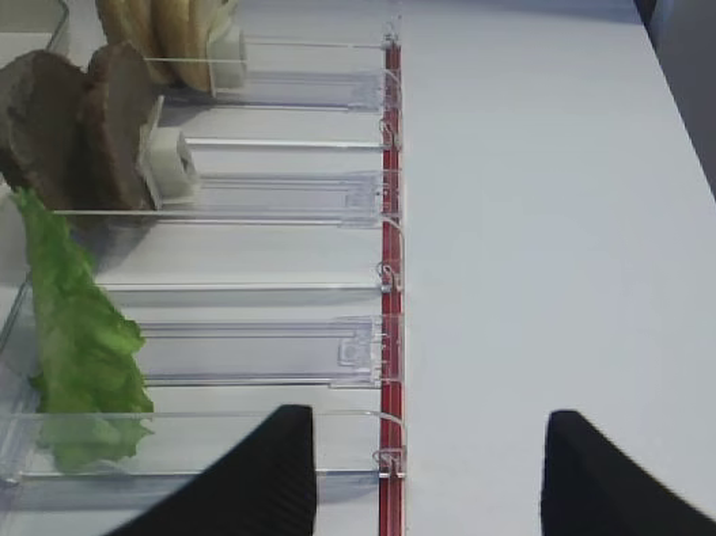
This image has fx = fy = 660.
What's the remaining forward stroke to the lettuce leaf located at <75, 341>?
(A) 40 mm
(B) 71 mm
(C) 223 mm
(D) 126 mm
D
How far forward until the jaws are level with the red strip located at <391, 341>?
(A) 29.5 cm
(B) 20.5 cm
B
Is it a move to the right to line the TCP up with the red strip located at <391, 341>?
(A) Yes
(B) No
B
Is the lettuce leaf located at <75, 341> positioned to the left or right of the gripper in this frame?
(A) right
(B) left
B
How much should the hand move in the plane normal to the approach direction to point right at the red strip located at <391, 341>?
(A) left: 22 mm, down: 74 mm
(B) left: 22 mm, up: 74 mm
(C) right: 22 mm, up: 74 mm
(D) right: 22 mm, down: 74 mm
A
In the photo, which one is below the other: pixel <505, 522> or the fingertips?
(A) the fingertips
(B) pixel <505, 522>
B
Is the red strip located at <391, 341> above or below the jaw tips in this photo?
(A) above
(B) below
A
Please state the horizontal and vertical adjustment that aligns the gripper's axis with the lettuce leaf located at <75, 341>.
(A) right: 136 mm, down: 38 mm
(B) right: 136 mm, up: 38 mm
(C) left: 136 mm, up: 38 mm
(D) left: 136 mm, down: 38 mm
D
